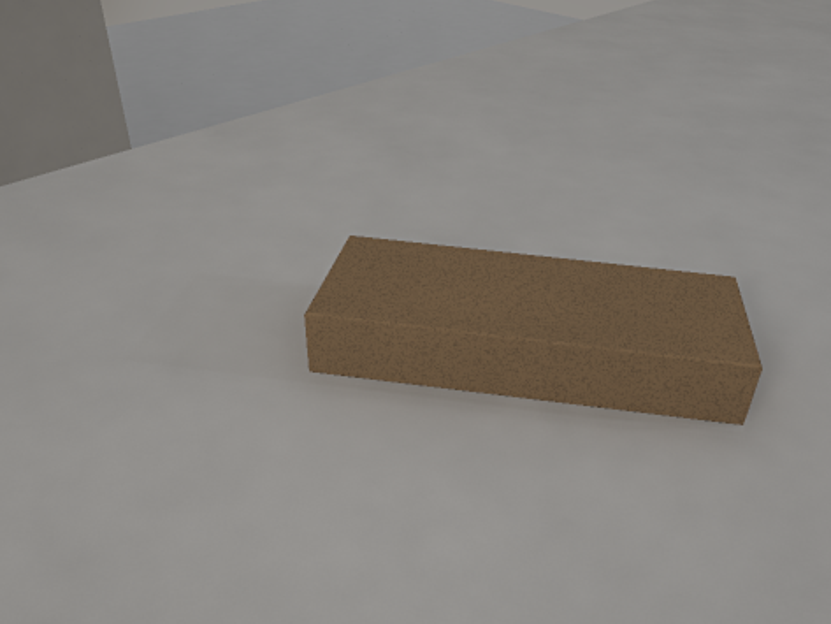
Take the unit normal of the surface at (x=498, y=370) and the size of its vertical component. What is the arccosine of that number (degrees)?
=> 90
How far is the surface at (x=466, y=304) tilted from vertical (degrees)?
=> 90
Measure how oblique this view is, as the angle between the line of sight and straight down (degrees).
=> 58
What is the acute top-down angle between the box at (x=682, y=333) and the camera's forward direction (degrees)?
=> 80
